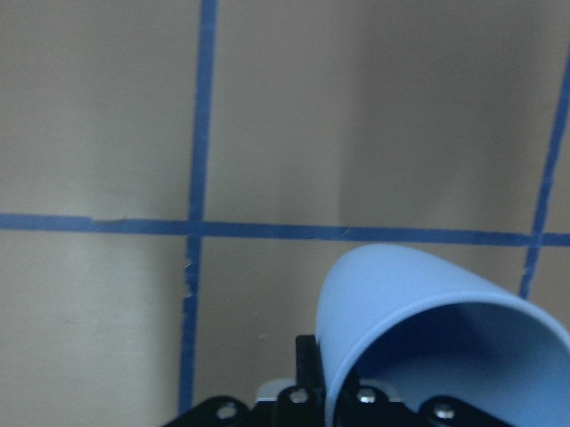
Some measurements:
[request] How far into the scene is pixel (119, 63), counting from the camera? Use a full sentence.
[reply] The z-distance from the camera to pixel (119, 63) is 25.3 cm.
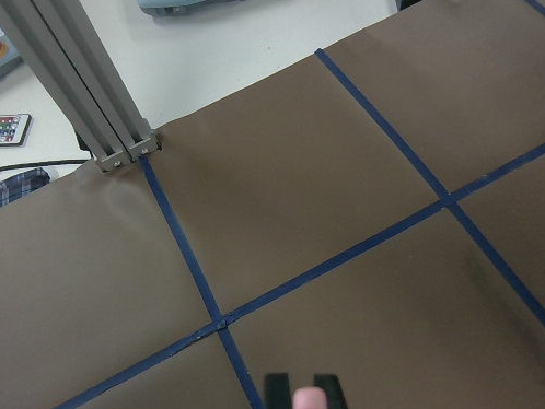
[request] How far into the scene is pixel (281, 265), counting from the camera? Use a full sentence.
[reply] The z-distance from the camera to pixel (281, 265) is 47.1 cm.
